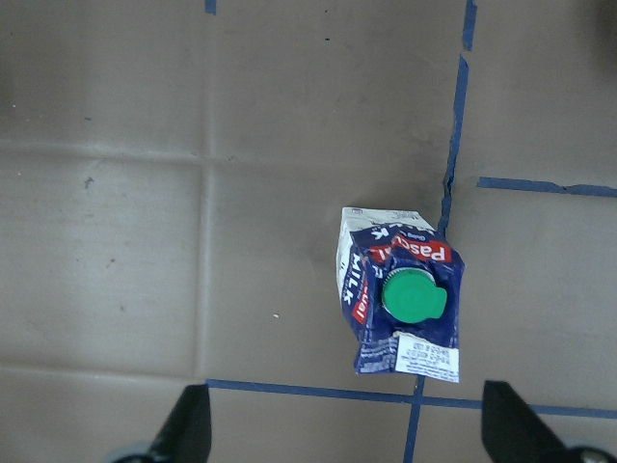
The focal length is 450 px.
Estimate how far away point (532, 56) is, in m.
0.405
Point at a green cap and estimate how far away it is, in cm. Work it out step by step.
Position in the image: (412, 298)
Endpoints: (382, 295), (446, 295)
Apparent size = 446 − 382 = 64 px
Actual size ≈ 3.7 cm
Distance = focal length × actual size ÷ apparent size = 450 × 3.7 ÷ 64 = 26.0 cm
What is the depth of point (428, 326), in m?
0.268
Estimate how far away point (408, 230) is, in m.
0.295
